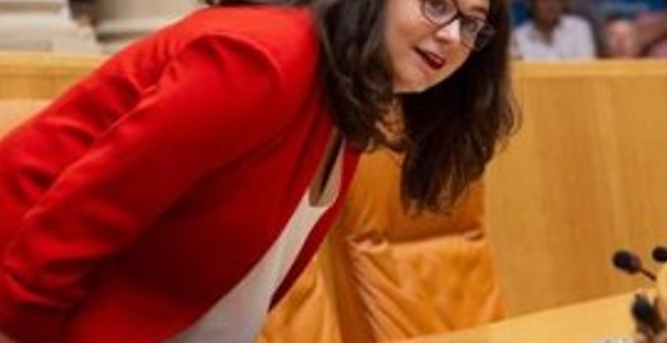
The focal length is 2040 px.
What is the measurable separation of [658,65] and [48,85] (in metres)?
2.92

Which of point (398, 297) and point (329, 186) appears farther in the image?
point (398, 297)

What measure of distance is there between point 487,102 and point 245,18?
48 cm

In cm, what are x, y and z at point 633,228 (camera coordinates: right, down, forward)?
(101, 19, 679)

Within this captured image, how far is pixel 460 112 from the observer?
10.1 ft

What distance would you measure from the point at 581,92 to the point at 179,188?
163 inches

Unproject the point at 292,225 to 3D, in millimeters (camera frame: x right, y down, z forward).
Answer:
(-58, 78, 2936)

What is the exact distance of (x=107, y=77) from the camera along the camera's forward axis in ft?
9.15

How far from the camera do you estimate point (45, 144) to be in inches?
110

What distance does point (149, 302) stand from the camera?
2.77 m

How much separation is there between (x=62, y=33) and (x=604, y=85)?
1896mm

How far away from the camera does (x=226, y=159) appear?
2.69 m

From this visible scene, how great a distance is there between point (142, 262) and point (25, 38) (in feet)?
9.88

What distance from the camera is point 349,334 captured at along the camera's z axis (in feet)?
16.4

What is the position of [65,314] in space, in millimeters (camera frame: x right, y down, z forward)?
(-354, 189, 2713)

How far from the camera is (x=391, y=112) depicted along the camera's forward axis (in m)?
3.00

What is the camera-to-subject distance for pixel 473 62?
9.99 feet

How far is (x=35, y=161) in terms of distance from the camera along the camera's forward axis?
2780 mm

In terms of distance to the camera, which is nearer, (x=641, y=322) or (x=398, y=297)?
(x=641, y=322)

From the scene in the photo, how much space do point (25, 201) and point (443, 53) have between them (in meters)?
0.61

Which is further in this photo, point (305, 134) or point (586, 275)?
point (586, 275)

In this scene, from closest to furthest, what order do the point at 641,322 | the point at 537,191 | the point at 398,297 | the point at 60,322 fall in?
the point at 641,322
the point at 60,322
the point at 398,297
the point at 537,191

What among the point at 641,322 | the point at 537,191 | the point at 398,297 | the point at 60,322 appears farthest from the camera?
the point at 537,191
